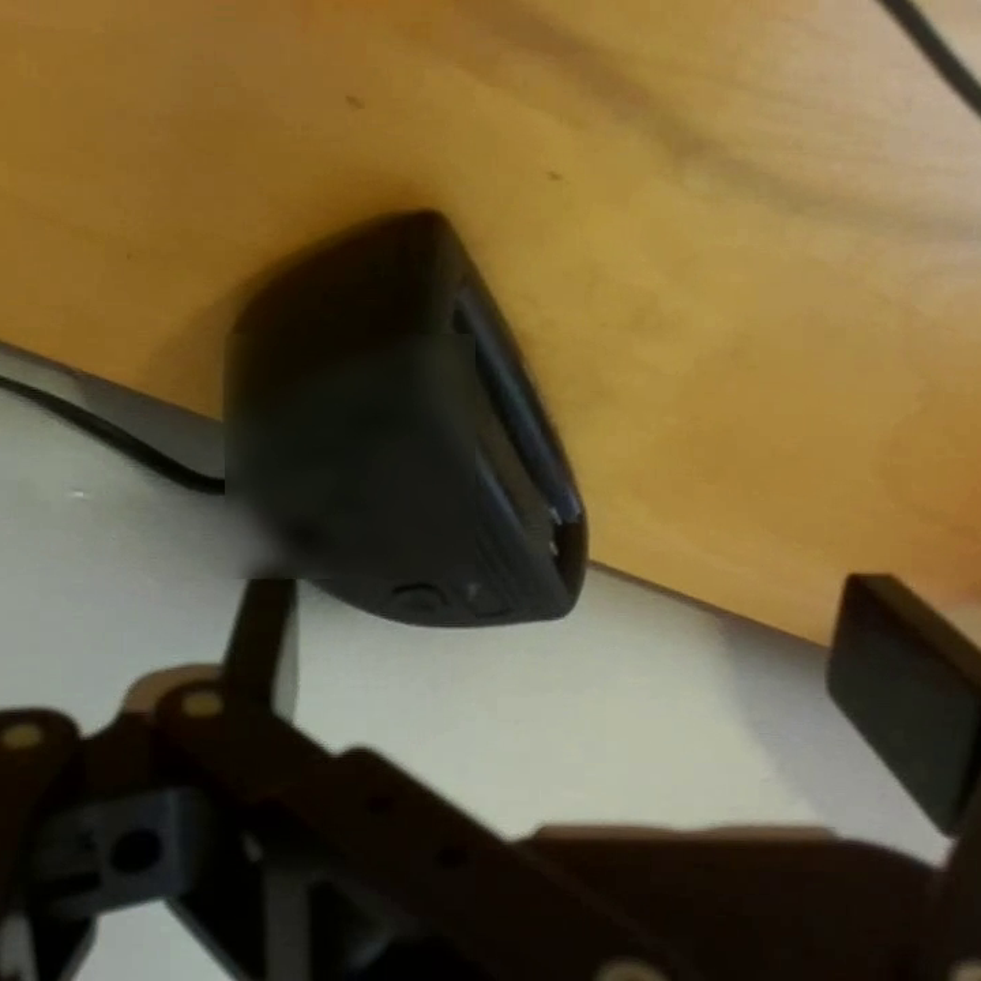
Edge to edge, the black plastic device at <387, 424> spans 6.5cm.
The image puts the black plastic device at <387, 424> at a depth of 18.7cm.
